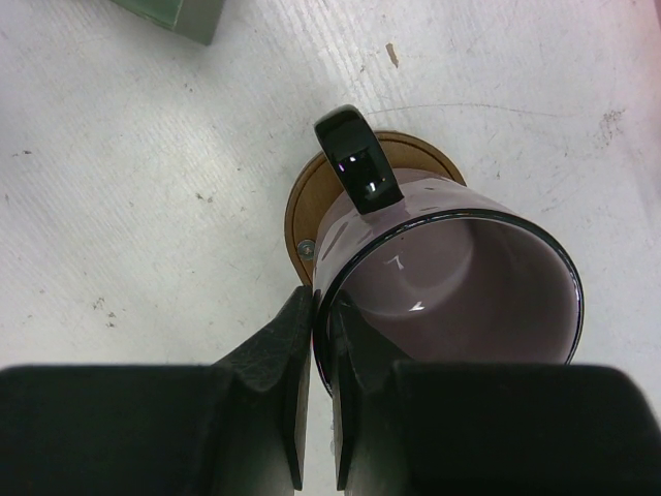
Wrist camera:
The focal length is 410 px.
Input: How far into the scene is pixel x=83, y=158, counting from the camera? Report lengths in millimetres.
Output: The camera is 229 millimetres from pixel x=83, y=158.
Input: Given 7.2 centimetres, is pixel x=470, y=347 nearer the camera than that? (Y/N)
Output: N
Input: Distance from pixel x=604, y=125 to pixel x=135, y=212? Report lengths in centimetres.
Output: I get 27.5 centimetres.
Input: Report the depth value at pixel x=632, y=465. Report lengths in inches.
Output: 1.1 inches or so.
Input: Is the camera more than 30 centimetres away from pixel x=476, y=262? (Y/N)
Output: N
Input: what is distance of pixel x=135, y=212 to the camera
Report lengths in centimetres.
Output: Roughly 24.0 centimetres from the viewpoint.
